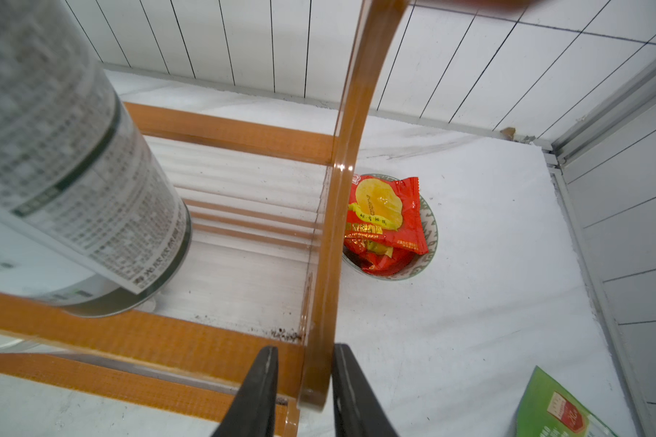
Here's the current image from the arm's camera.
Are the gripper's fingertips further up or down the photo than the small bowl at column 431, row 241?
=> down
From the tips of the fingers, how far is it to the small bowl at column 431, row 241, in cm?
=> 22.1
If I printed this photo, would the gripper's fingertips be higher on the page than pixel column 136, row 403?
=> yes
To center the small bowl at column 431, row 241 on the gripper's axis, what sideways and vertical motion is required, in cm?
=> right: 13.7 and down: 5.2
